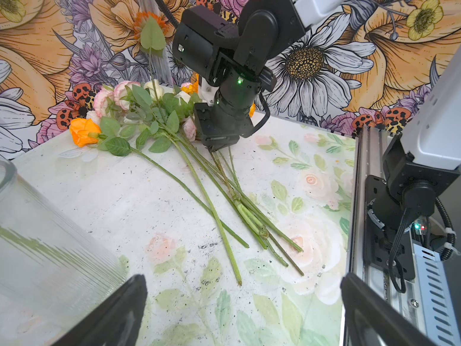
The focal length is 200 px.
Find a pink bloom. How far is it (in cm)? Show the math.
Location: (104, 94)
Opposite edges: (97, 114), (107, 90)
Span in pixels = sqrt((107 - 97)**2 + (114 - 90)**2) = 26 px
Actual span ~ 6.4 cm
Depth = focal length * actual span / span in pixels = 200 * 6.4 / 26 = 49.2 cm
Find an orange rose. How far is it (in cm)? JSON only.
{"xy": [82, 125], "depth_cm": 46.0}
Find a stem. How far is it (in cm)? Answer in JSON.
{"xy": [133, 149], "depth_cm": 46.4}
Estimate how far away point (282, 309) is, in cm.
27.2
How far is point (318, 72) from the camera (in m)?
0.56
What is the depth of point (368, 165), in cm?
47.5
